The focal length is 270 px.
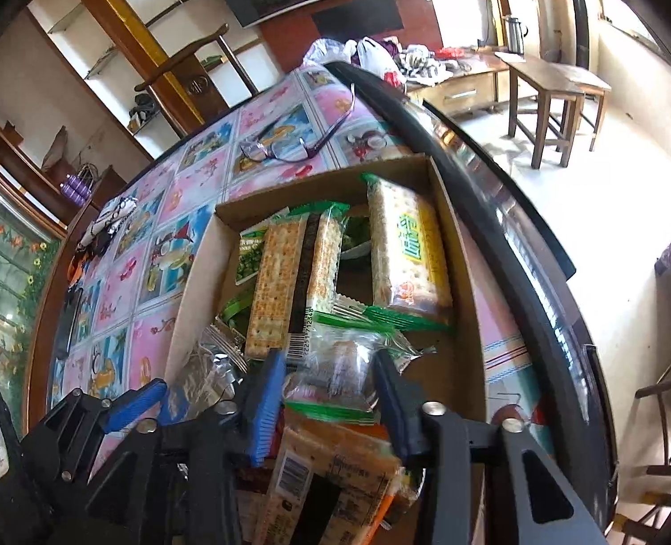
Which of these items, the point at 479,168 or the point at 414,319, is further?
the point at 479,168

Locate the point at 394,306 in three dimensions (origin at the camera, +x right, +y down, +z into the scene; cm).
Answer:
(2.8, 1.6, 12.9)

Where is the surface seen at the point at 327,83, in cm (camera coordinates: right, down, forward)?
(-1.1, -32.2, 38.3)

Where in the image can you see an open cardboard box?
(198, 289)

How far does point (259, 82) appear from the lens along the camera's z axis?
1275mm

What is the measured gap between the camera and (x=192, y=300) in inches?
8.21

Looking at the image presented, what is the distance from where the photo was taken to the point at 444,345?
14.7cm

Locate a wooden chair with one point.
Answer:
[189, 67]

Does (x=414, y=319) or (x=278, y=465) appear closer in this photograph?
(x=278, y=465)

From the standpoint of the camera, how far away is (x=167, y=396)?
6.18 inches

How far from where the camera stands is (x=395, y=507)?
0.304ft

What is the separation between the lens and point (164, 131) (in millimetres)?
1223

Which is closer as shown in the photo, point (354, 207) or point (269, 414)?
point (269, 414)

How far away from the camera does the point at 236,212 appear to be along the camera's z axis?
0.805 ft

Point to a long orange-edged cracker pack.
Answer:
[331,489]

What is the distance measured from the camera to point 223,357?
0.526ft

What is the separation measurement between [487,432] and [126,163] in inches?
81.20

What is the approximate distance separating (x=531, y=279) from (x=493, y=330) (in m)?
0.047

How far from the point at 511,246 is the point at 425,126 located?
0.175 metres

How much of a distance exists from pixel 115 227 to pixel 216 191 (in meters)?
0.323
